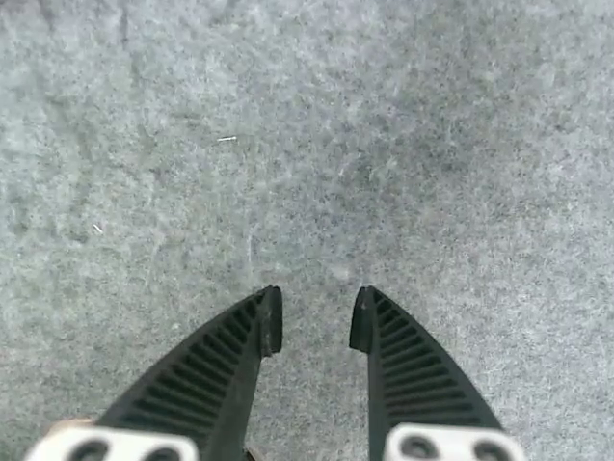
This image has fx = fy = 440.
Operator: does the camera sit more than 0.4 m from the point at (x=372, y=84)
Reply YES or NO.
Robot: NO.
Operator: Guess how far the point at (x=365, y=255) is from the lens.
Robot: About 0.198 m.
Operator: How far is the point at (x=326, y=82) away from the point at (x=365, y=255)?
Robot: About 0.077 m.
